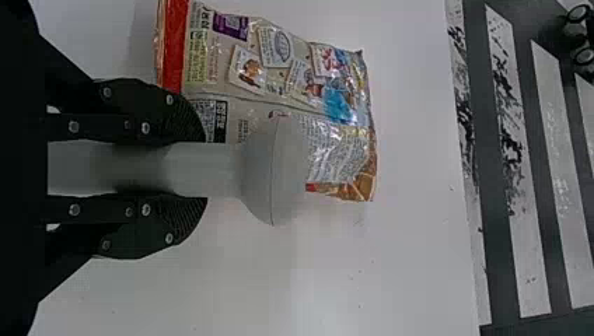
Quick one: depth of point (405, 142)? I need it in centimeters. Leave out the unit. 40.8
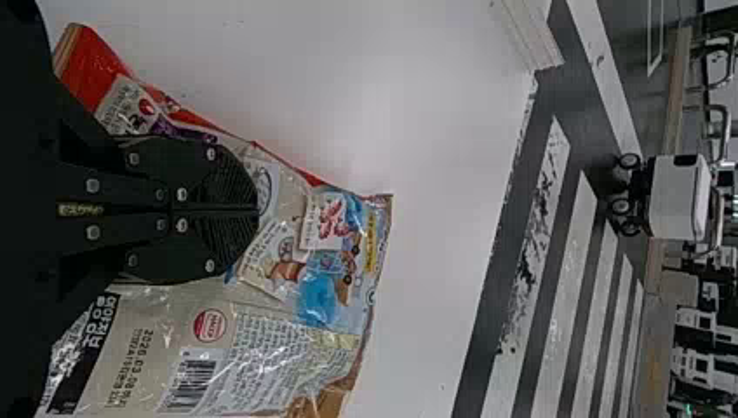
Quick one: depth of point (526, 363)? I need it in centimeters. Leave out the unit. 244.4
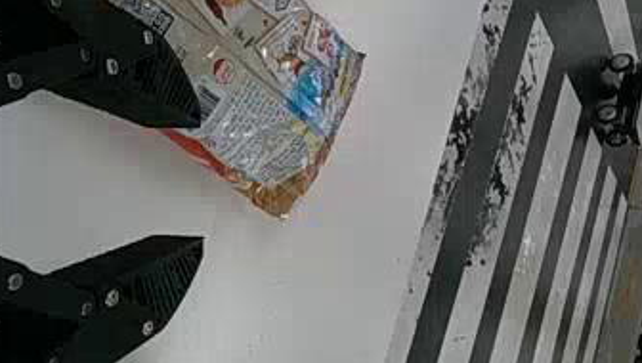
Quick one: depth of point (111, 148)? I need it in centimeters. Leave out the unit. 28.4
